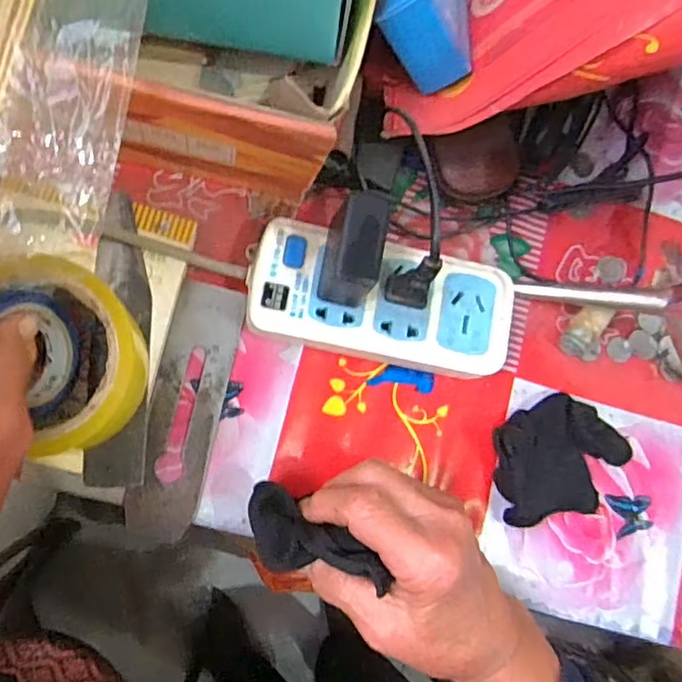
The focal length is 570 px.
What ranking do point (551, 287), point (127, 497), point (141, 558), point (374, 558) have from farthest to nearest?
point (141, 558), point (551, 287), point (127, 497), point (374, 558)

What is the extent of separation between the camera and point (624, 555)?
408 mm

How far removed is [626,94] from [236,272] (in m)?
0.324

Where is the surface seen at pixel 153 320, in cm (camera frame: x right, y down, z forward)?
(-11.6, -1.1, 33.5)

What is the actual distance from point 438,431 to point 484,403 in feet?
0.127

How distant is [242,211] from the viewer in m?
0.382

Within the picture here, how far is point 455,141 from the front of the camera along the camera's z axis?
0.392 meters

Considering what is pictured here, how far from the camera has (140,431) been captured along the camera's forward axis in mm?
322

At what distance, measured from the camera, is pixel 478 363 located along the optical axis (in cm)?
37.1

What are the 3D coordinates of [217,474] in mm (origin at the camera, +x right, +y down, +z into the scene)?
(-81, 86, 351)

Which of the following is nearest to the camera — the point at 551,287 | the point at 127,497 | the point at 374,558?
the point at 374,558

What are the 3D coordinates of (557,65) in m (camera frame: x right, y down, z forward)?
(0.107, -0.139, 0.315)

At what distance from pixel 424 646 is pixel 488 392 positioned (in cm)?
17.3

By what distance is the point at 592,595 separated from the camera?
395mm

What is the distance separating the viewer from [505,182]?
395 mm

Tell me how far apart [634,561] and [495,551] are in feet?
0.323

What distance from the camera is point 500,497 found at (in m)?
0.389

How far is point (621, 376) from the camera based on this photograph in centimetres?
43.1

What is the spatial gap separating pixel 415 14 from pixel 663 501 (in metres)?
0.358

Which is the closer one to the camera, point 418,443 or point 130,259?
point 130,259

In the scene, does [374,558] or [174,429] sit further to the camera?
[174,429]

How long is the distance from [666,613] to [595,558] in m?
0.065
